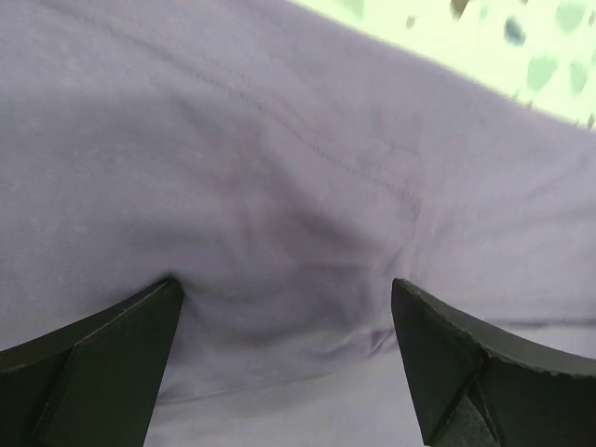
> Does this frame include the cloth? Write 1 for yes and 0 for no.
1
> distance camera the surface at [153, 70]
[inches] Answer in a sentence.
Its depth is about 5.3 inches.
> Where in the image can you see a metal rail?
I'd need a view that shows the metal rail, and this one doesn't.
